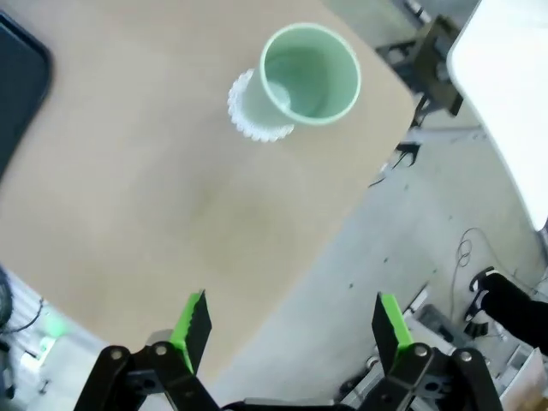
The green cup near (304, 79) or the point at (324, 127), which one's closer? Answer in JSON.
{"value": "green cup near (304, 79)"}

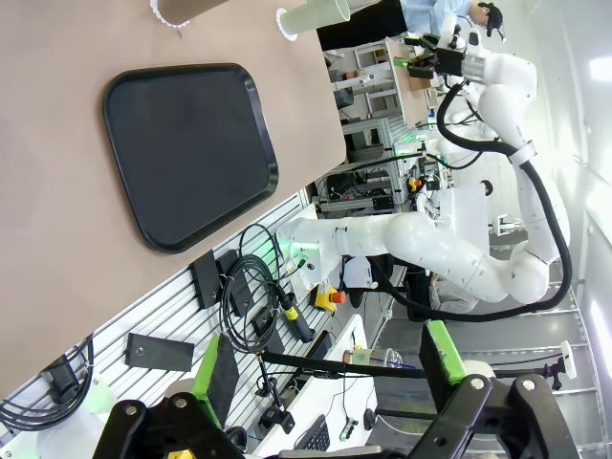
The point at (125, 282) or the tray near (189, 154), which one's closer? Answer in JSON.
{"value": "point at (125, 282)"}

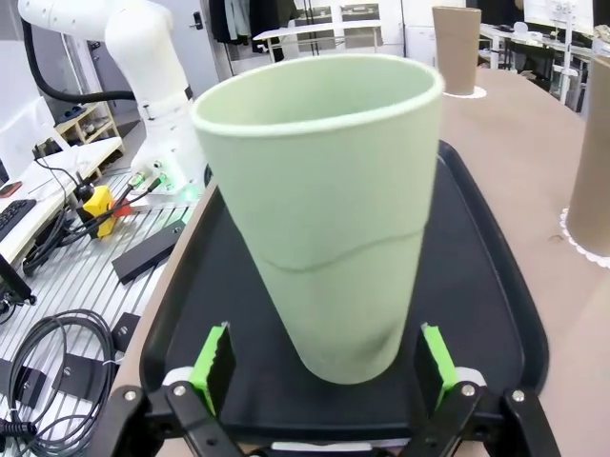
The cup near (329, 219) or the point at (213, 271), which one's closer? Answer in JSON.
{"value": "cup near (329, 219)"}

